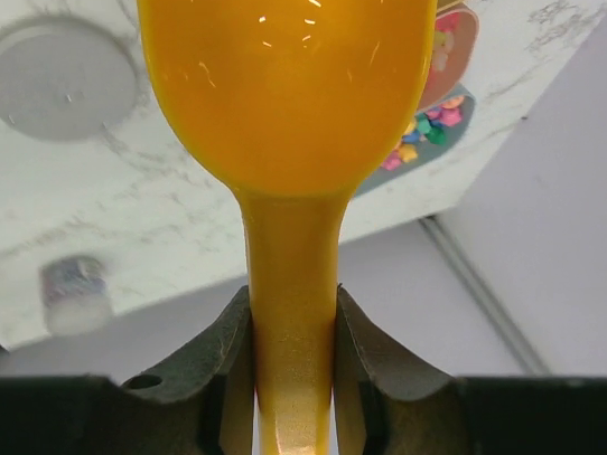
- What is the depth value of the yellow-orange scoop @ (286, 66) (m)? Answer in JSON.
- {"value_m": 0.084}
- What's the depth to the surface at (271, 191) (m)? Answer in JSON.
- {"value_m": 0.092}
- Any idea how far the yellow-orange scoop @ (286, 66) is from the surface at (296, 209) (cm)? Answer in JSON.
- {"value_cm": 2.9}
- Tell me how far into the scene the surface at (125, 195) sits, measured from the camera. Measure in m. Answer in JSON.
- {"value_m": 0.384}
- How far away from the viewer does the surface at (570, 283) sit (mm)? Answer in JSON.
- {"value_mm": 621}
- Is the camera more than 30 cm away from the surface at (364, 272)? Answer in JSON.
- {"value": true}
